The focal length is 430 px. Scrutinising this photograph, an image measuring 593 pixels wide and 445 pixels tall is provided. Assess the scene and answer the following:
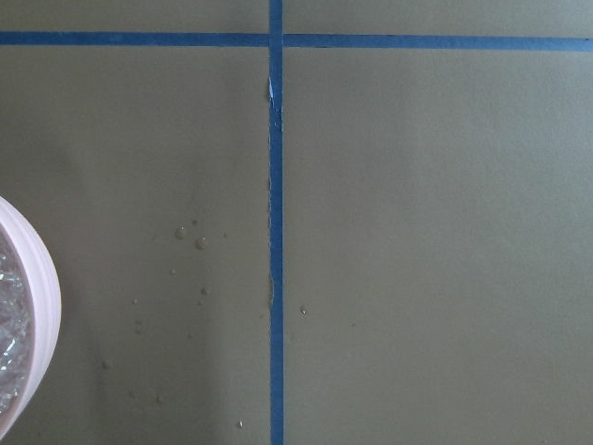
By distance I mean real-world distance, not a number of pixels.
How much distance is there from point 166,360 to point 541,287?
0.301m

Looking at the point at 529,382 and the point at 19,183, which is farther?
the point at 529,382

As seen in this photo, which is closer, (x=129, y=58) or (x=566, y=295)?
(x=129, y=58)

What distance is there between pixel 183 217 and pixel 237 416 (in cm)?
16.0

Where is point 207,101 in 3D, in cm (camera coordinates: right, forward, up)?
(-6.8, 33.1, 9.2)

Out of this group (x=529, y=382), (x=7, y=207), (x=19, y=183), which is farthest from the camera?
(x=529, y=382)

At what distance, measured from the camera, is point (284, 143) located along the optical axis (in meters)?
0.334

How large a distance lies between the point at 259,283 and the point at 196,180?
93mm

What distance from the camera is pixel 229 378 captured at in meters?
0.337

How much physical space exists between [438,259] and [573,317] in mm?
122

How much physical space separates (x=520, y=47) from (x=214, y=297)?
310 mm

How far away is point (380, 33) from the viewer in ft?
1.101

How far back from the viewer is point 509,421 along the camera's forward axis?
34.8 centimetres

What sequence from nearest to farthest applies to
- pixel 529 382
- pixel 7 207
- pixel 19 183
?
pixel 7 207, pixel 19 183, pixel 529 382

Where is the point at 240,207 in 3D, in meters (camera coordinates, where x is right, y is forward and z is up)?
(-0.043, 0.334, 0.012)

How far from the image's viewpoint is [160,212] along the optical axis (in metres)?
0.331

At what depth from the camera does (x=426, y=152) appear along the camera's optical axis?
1.114 feet

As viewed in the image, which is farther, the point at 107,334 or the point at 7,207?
the point at 107,334

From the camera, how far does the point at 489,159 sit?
0.342 meters

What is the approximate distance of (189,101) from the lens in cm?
33.0

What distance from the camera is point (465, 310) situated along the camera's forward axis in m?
0.344

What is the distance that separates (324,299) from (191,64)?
20.7 cm

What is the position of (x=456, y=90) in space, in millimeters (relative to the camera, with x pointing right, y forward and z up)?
(125, 339, 103)
